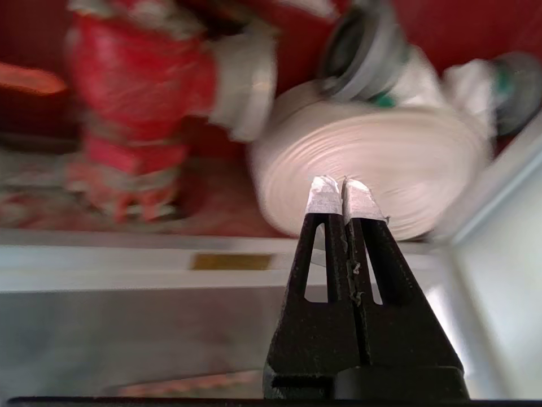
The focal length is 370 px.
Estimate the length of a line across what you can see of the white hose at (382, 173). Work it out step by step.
Physical span ≈ 27.8 cm
Edge pixels: (250, 149), (463, 188)
Span in the image = √((463 − 250)² + (188 − 149)²) = 217 px
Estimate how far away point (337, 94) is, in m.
0.37
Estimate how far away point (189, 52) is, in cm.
29.4
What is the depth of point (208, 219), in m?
0.43
